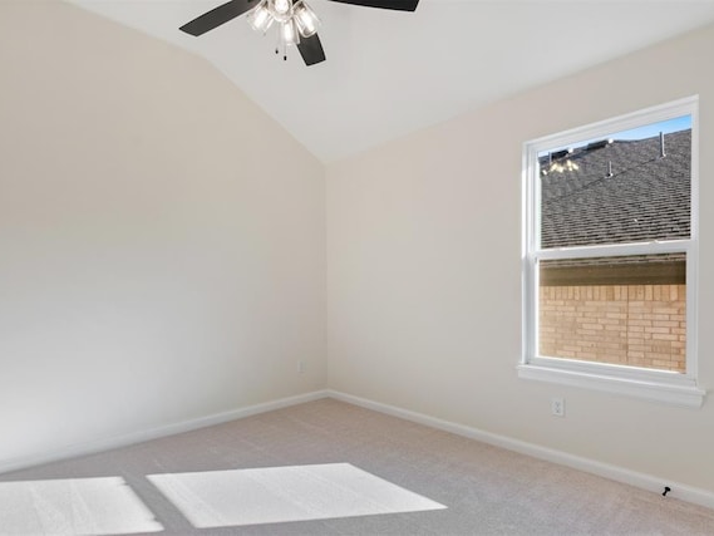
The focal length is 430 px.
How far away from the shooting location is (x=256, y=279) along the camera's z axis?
12.7 feet

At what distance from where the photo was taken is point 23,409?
2.67m

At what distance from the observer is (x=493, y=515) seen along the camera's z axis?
84.1 inches

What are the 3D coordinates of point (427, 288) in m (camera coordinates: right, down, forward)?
(0.56, 0.16, 3.47)

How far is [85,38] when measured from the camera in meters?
2.95

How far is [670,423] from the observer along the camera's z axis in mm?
2287

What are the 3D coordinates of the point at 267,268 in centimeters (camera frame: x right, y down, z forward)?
(-82, 0, 395)

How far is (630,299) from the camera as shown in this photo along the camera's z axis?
252 centimetres

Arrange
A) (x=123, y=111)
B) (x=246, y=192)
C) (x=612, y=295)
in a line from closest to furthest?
(x=612, y=295)
(x=123, y=111)
(x=246, y=192)

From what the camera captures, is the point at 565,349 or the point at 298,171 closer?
the point at 565,349

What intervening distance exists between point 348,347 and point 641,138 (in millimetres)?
2837

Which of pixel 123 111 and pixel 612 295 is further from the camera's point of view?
pixel 123 111

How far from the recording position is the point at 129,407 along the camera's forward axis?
10.2 ft

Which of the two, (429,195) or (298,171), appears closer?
(429,195)

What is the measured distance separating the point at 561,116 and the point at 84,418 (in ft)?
12.1

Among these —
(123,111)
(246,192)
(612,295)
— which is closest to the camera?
(612,295)

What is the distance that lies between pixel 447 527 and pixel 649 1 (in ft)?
8.89

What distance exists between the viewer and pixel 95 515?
84.0 inches

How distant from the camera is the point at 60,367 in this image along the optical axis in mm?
2817

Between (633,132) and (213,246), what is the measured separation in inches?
120

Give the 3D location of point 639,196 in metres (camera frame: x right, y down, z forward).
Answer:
(1.61, -0.41, 2.50)

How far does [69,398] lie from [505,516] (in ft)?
9.04

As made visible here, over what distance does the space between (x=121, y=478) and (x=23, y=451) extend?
71 centimetres
